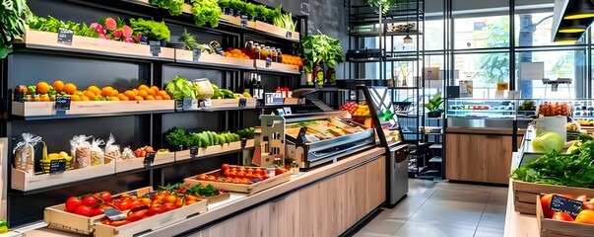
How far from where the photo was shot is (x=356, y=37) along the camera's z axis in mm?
9633

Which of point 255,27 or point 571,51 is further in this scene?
point 571,51

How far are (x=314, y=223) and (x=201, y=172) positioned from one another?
55.0 inches

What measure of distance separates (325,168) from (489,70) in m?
7.91

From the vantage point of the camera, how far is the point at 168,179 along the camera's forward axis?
4328 mm

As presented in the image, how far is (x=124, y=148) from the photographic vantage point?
374 centimetres

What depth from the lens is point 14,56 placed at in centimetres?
296

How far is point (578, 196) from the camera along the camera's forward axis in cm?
204

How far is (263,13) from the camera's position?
5.55 meters

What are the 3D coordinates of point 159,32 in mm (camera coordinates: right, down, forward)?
(-1102, -689, 3816)

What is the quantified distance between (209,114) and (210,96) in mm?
690

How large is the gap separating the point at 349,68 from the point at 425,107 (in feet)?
6.43

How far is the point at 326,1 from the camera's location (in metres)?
8.18

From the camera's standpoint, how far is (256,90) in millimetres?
5426

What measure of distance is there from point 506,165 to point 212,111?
554 centimetres

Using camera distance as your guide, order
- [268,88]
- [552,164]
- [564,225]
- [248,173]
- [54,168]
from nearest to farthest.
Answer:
[564,225]
[552,164]
[54,168]
[248,173]
[268,88]

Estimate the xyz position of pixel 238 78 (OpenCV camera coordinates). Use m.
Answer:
(-0.65, -0.45, 5.37)

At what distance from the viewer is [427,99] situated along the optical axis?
1098cm

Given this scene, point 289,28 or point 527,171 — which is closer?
point 527,171

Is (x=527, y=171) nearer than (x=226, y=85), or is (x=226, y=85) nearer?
(x=527, y=171)

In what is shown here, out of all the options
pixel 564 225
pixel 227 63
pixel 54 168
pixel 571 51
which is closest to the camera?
pixel 564 225

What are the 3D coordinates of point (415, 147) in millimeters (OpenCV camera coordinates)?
(2132, 524, 8617)

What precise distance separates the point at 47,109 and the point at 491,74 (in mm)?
9980
